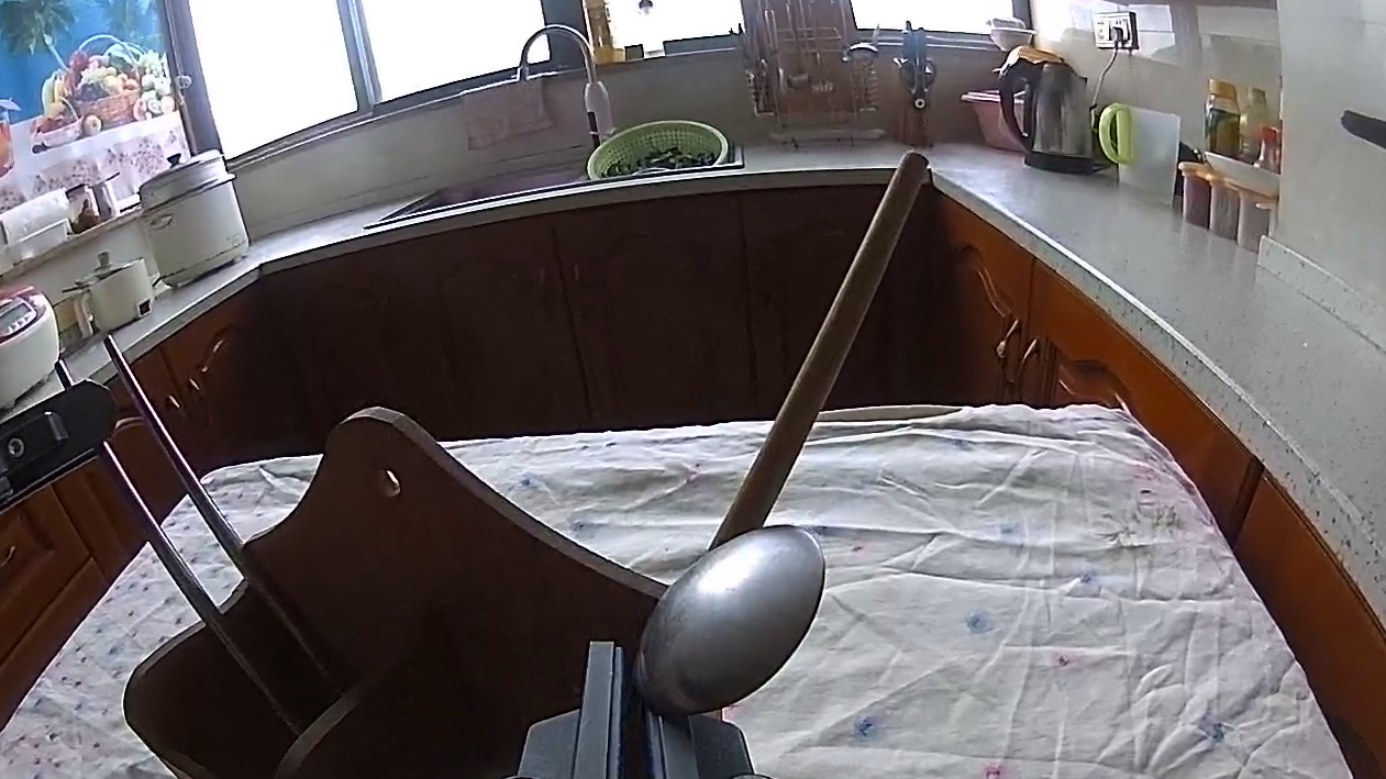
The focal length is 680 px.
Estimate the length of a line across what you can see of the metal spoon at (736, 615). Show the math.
True size ≈ 3.7 cm
Edge pixels: (648, 704), (814, 538)
Size in pixels = √((814 - 648)² + (704 - 538)²) = 235 px
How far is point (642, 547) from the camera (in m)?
0.379
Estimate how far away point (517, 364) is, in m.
1.405
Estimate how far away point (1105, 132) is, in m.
0.773
